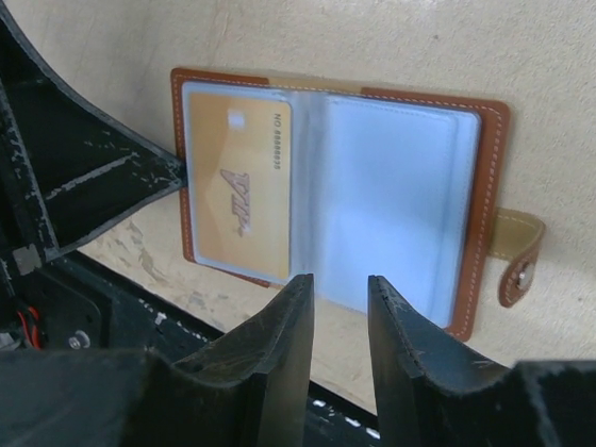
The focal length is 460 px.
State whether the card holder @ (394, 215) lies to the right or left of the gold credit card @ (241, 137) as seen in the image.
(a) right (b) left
a
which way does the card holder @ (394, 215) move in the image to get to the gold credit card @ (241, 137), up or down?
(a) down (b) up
b
